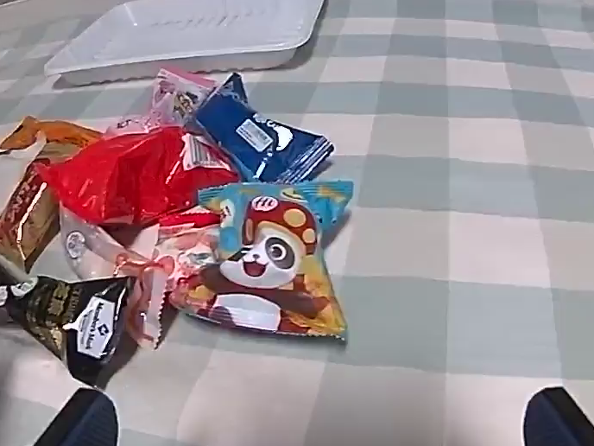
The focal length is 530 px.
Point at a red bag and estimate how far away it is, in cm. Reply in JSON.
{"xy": [136, 178], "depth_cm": 29.4}
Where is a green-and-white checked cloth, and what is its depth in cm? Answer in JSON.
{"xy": [540, 228], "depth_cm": 28.2}
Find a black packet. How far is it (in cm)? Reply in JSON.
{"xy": [74, 318], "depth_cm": 22.3}
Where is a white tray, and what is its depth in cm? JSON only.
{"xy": [252, 26], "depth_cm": 54.7}
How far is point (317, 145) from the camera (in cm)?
32.0
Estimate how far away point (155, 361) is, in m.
0.237
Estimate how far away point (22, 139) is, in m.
0.354
